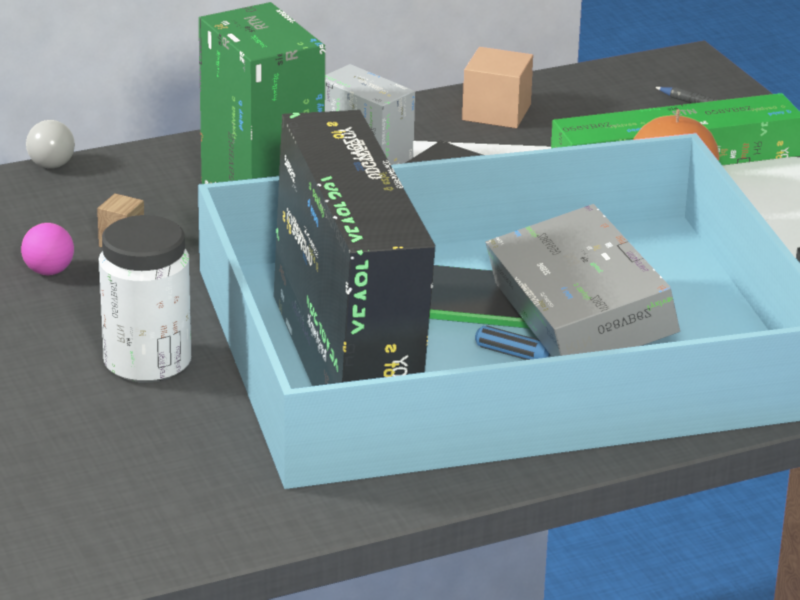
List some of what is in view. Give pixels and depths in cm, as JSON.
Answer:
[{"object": "box", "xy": [253, 88], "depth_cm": 190.4}]

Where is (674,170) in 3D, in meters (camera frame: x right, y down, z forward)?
(0.218, -0.103, 1.996)

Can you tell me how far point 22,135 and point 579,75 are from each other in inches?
21.03

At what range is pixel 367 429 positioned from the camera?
1.681 metres

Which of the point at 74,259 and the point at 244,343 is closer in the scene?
the point at 244,343

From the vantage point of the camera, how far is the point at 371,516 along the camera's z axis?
1.665 meters

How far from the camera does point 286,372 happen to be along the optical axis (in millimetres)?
1808

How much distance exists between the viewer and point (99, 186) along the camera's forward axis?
6.741 feet

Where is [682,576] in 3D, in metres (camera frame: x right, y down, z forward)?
(0.350, 0.342, 3.112)

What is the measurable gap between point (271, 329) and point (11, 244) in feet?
0.804

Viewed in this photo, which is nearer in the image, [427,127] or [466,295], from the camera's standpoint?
[466,295]

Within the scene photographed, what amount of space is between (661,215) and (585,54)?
2433 mm

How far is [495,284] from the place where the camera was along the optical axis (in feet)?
6.255

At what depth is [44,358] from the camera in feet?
5.990

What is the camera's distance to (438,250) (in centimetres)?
196.7

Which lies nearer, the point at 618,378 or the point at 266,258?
the point at 618,378

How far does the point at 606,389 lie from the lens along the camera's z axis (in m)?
1.716

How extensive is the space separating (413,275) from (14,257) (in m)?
0.418
